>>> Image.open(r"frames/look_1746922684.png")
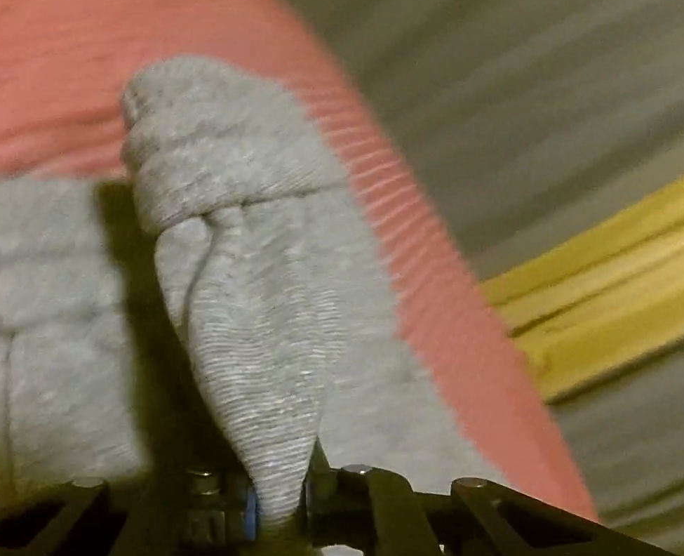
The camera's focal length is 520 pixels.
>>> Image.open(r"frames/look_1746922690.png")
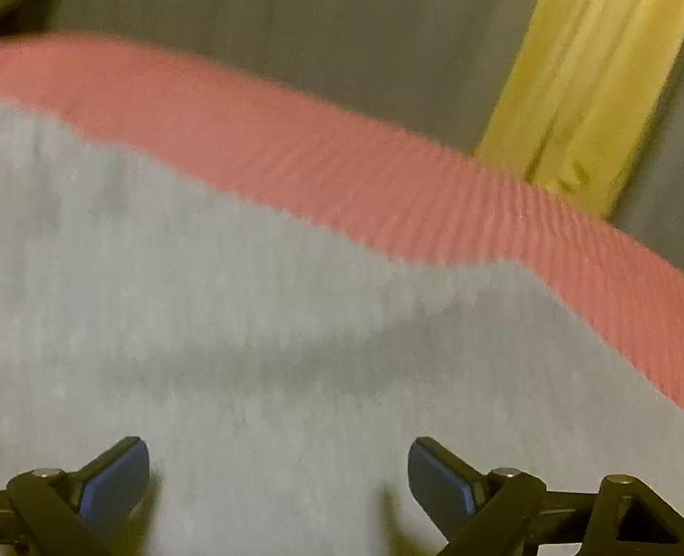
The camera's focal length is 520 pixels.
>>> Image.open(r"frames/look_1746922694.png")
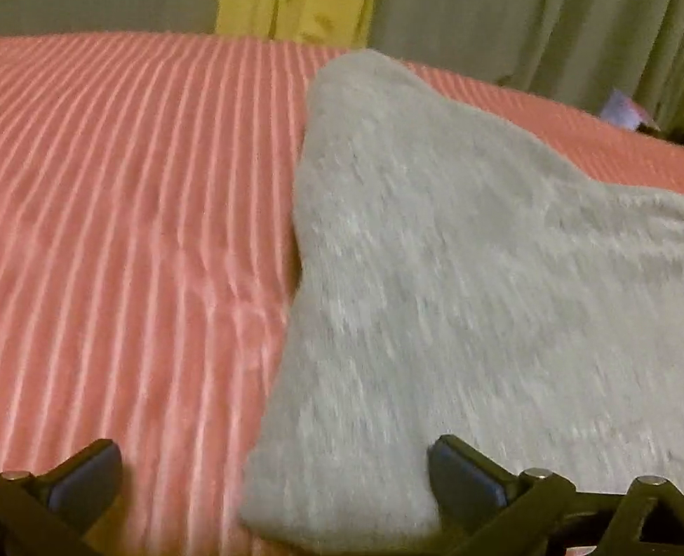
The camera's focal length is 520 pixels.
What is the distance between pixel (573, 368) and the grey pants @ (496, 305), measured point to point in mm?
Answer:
44mm
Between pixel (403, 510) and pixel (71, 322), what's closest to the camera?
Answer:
pixel (403, 510)
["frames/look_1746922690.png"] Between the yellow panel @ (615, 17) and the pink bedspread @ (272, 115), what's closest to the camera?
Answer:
the pink bedspread
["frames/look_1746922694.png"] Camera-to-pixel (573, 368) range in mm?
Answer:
198mm
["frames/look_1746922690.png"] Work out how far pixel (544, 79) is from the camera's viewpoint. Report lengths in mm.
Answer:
986mm
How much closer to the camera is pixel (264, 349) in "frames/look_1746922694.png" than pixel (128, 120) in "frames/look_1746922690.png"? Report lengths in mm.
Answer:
150mm
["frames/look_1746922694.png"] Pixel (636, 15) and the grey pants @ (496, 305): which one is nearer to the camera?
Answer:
the grey pants @ (496, 305)
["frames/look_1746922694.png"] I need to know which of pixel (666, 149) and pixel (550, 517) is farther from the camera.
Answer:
pixel (666, 149)
